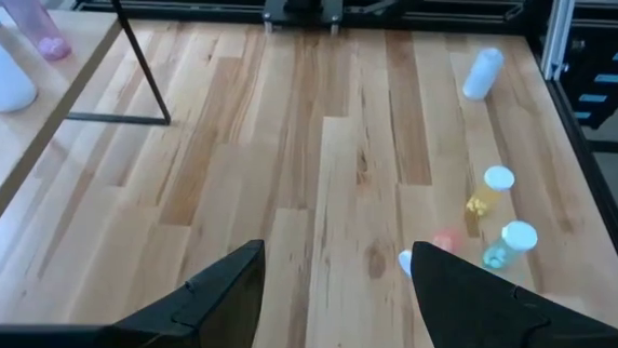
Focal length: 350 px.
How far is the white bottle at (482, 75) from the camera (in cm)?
42.6
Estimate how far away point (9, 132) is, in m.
0.25
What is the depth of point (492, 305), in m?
0.07
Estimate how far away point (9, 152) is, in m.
0.24
